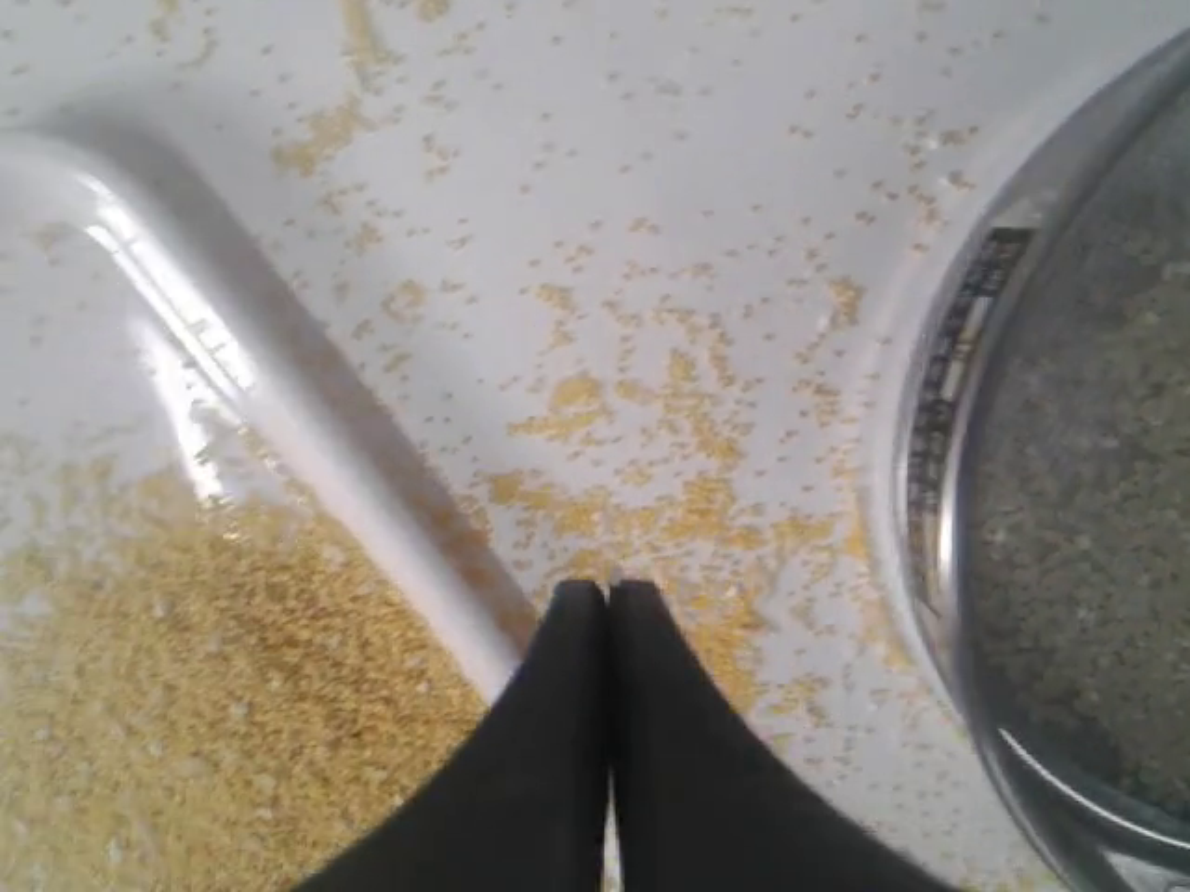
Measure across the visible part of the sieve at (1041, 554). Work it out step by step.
Real span: about 13.9 cm
Edges: (1041, 147), (1041, 852)
Span in pixels = 852 - 147 = 705 px
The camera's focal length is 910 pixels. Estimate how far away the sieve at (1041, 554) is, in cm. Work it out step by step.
Depth = focal length * real span / span in pixels = 910 * 13.9 / 705 = 17.9 cm
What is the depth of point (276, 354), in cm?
19.1
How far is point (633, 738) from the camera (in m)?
0.081
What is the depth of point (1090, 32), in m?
0.185
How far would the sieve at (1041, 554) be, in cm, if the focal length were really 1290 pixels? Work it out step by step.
Depth = focal length * real span / span in pixels = 1290 * 13.9 / 705 = 25.4 cm
